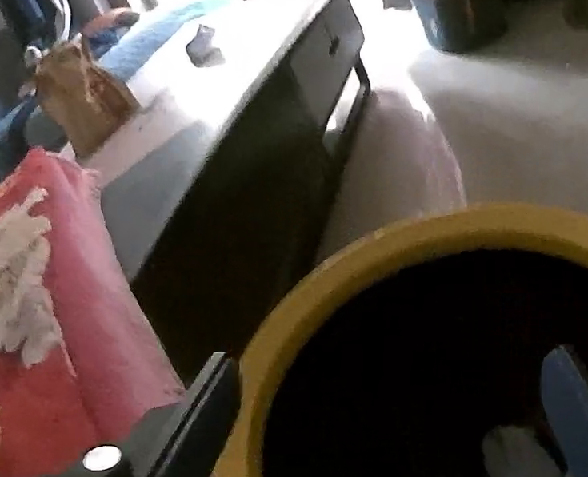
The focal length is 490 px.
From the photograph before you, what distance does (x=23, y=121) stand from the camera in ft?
6.580

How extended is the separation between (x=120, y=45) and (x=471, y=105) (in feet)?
4.485

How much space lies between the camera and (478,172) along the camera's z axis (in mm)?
1083

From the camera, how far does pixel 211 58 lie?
118.4 centimetres

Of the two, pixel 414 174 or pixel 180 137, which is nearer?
pixel 180 137

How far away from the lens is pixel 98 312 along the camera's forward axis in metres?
0.347

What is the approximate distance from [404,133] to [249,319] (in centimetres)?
75.6

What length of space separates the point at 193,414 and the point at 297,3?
4.523 feet

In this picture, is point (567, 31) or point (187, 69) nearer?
point (187, 69)

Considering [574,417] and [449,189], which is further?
[449,189]

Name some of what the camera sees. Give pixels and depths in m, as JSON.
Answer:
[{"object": "dark low cabinet", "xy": [258, 146], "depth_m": 0.903}, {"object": "small round box", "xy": [458, 6], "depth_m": 1.419}, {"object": "yellow-rimmed round bin", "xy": [306, 290], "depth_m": 0.315}]

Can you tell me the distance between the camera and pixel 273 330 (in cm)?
30.3

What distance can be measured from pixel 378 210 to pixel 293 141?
26.8 cm

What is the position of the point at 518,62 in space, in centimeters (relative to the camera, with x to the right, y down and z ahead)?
(67.8, -55.4, 134.8)

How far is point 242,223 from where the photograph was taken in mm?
840

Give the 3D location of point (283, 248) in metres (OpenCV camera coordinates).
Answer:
(-0.021, 0.019, 0.977)

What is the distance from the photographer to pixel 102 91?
3.492ft

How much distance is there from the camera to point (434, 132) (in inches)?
50.20
